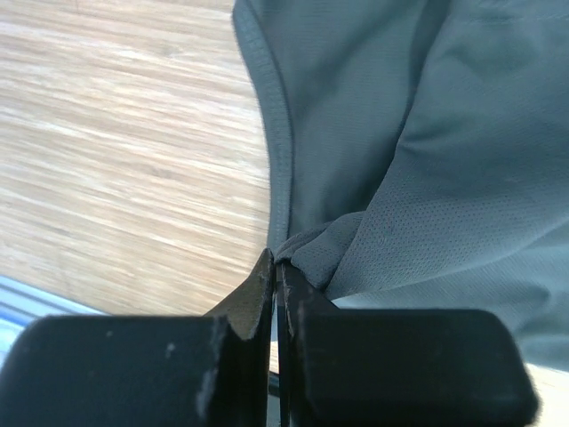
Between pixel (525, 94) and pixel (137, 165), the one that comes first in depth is pixel (525, 94).
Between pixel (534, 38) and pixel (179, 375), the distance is 149 millimetres.
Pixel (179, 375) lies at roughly 30 millimetres from the camera.
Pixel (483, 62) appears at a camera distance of 124 millimetres.
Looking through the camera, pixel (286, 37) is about 137 millimetres away.
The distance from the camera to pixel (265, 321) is 82 millimetres.
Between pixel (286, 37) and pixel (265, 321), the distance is 110 millimetres.
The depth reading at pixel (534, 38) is 118 millimetres.
